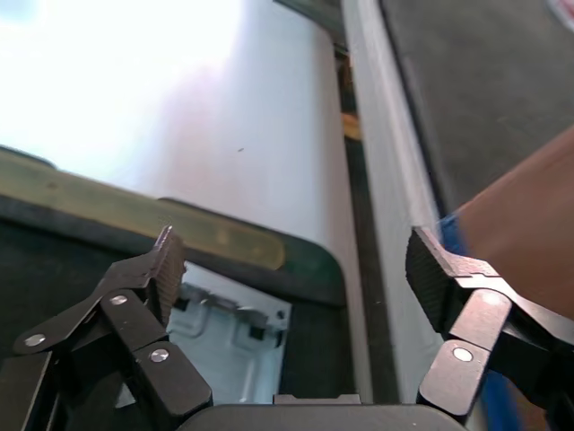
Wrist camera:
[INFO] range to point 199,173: 43.5 cm.
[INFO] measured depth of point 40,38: 43.5 cm.
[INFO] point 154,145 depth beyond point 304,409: 36.1 cm.
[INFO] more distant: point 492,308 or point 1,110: Point 1,110.
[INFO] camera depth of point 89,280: 29.7 cm.
